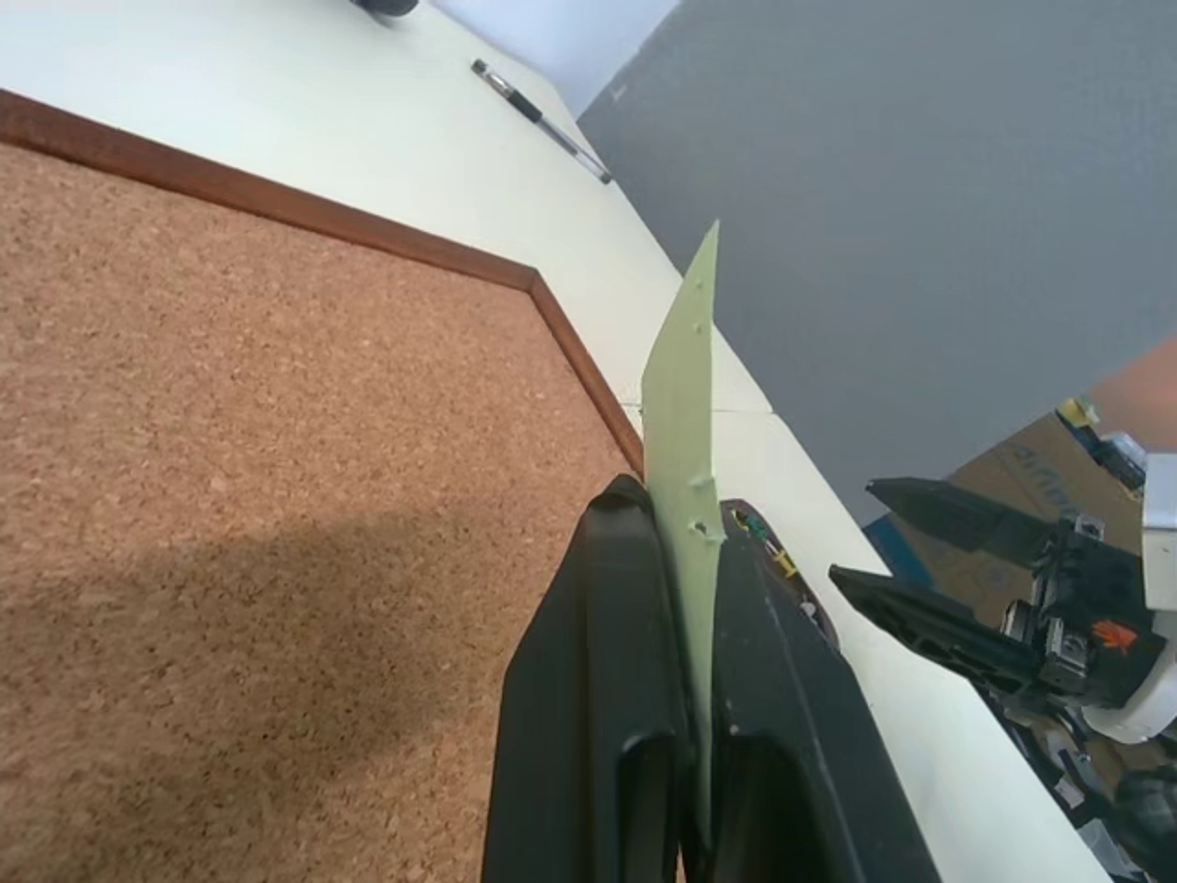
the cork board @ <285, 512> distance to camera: 6.4 inches
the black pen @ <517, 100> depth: 22.5 inches
